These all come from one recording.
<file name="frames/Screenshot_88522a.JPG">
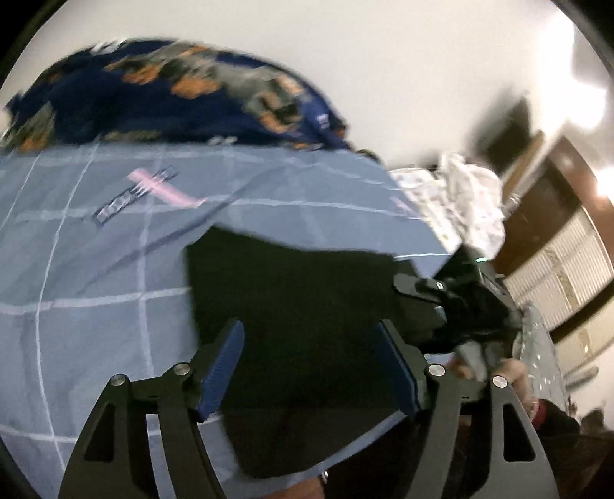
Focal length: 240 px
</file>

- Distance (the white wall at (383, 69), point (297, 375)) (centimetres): 81
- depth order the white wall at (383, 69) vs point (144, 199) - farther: white wall at (383, 69)
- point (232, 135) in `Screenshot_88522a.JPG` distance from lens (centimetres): 37
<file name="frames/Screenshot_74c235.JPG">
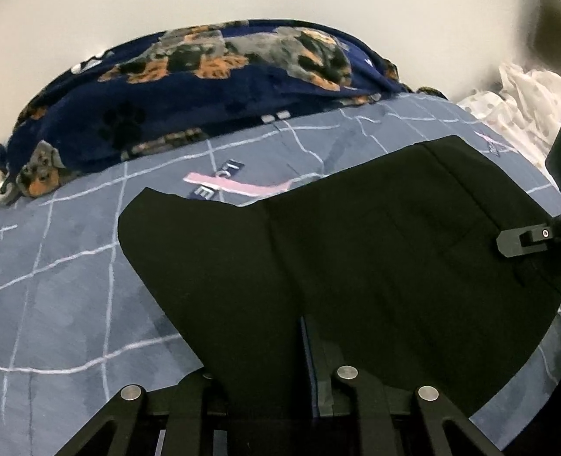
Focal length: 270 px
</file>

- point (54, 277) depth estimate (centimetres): 20
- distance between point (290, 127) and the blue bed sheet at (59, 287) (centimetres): 37
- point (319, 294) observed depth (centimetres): 14
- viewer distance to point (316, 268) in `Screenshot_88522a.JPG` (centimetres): 29
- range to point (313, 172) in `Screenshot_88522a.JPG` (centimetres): 46
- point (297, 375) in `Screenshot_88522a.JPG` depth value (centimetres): 20
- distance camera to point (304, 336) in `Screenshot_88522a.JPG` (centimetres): 23
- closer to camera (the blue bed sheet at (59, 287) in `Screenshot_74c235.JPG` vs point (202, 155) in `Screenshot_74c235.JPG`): blue bed sheet at (59, 287) in `Screenshot_74c235.JPG`
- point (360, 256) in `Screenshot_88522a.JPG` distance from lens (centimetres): 35
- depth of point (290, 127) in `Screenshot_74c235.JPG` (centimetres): 38
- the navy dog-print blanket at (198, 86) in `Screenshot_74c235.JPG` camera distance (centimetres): 33
